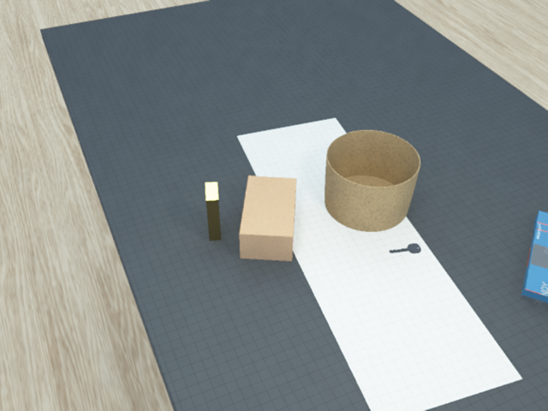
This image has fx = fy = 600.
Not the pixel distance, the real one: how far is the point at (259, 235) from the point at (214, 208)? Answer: 86 millimeters
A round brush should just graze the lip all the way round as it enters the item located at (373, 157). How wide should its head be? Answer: 154 millimeters
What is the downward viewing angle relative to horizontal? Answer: 42°
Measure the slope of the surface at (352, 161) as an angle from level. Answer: 87°
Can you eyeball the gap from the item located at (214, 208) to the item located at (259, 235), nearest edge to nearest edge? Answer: 36 millimeters
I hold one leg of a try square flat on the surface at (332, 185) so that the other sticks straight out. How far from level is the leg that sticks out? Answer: 2°
